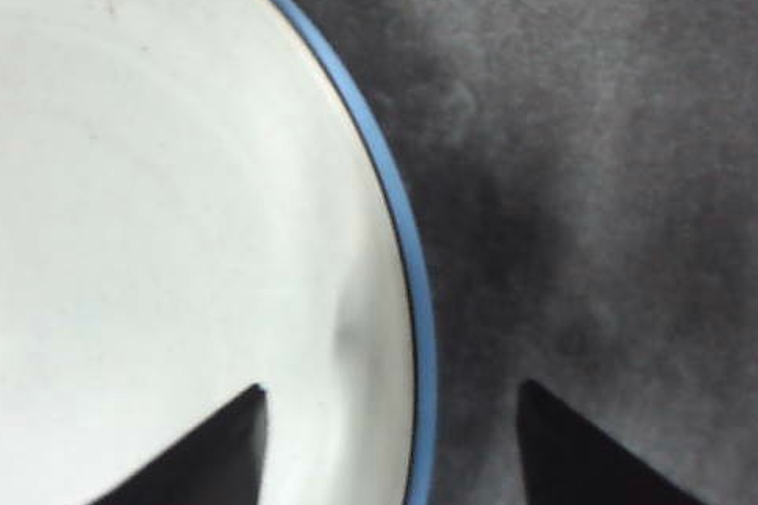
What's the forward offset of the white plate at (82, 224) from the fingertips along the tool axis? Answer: 51 millimeters.
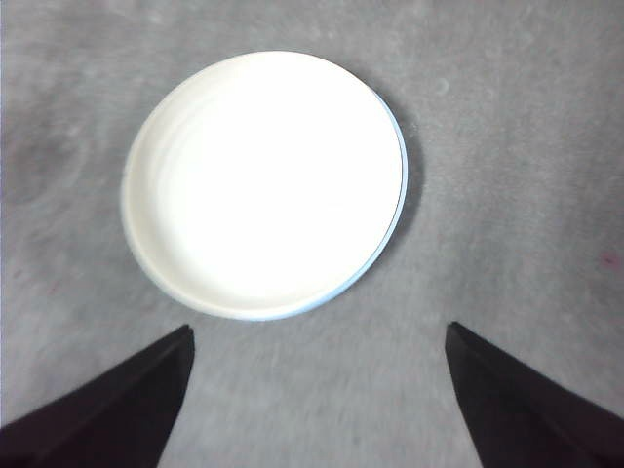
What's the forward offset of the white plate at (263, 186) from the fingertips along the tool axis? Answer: 231 millimeters.
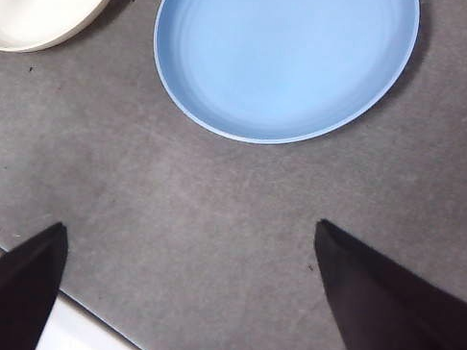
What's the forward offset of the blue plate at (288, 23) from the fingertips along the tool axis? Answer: 257 millimeters.
